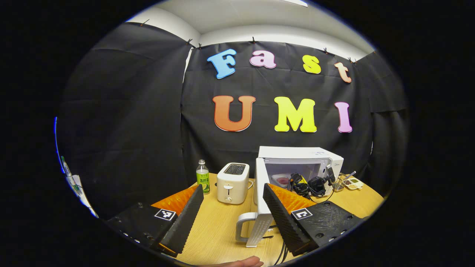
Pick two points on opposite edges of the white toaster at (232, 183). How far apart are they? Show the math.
Physical span ~ 12.5 cm
Edges: (216, 182), (248, 184)
Apparent span = sqrt((248 - 216)**2 + (184 - 182)**2) = 32 px
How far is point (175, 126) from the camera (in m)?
0.759
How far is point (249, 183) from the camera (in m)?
0.655
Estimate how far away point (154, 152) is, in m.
0.621
